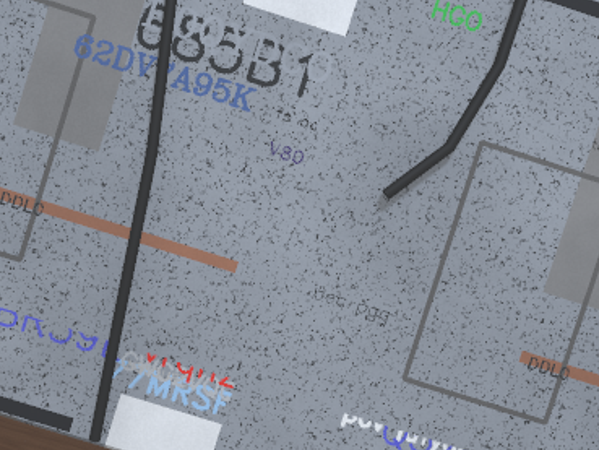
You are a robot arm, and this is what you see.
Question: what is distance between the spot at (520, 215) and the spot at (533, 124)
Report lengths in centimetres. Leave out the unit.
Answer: 3.2

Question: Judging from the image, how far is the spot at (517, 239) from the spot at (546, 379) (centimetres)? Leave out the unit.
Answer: 5.0

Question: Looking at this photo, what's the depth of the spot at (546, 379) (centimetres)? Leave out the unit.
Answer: 22.5

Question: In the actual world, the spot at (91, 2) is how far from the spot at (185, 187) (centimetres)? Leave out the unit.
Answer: 7.0

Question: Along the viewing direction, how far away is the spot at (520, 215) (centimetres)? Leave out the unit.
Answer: 21.9

